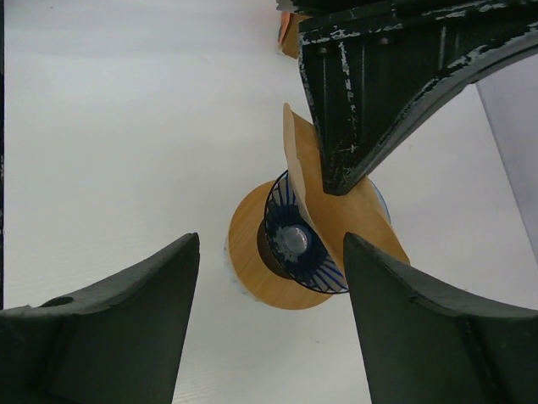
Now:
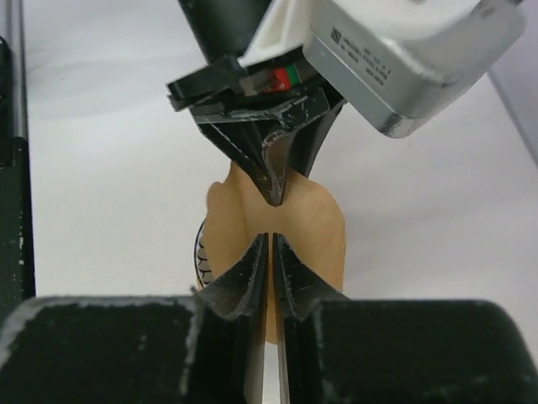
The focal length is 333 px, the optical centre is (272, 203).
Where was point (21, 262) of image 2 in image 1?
out of view
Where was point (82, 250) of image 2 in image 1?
[66, 208]
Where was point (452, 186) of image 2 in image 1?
[445, 191]
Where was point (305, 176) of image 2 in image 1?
moved
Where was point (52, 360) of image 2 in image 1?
on the gripper
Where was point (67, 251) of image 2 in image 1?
[46, 207]
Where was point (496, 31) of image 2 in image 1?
out of view
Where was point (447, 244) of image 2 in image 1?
[437, 244]
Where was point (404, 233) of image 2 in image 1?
[402, 230]
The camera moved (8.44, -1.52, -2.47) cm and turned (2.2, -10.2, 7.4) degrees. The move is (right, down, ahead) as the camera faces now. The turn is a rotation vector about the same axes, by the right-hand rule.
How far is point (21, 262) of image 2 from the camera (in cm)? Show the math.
Same point in image 1: out of view, so can't triangulate
Depth by eye ≈ 40.1 cm
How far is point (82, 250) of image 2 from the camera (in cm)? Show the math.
Same point in image 1: (66, 208)
Lens distortion: small
With the camera's turn undone = (66, 208) rotated by (-2.2, 10.2, -7.4) degrees = (143, 241)
Shift in x = 143 - 82 = 61 px
Pixels from centre = 143 - 272 = -129 px
Depth = (focal length · move right - pixels from centre · move ahead) / shift = (333 · 8.44 - (-129) · (-2.47)) / 61 = (2810.52 - 318.63) / 61 = 2491.89 / 61 = 40.9 cm
